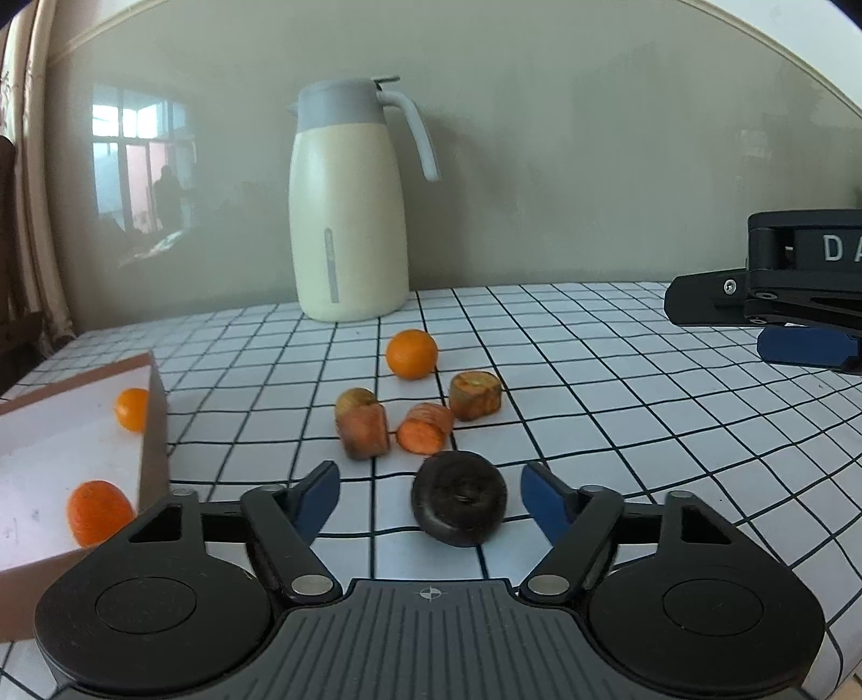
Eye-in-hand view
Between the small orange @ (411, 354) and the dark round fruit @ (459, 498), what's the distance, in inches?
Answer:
About 5.9 in
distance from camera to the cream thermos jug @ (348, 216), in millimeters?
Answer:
About 379 mm
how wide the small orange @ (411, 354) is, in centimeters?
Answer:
About 4.0 cm
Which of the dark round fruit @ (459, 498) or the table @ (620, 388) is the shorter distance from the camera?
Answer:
The dark round fruit
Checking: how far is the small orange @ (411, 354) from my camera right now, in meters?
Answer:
About 0.294 m
